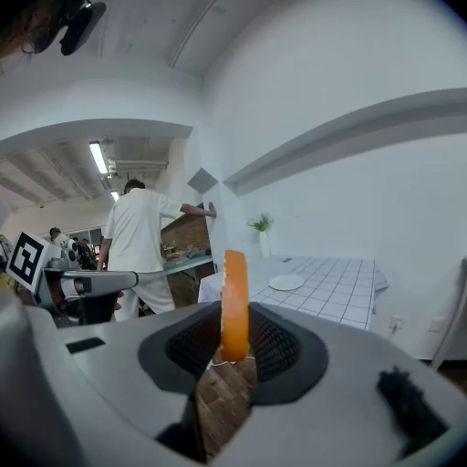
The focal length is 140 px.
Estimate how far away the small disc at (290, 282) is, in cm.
61.2
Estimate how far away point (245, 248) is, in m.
1.342
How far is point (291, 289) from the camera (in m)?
0.510
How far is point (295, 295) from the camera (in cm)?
46.5
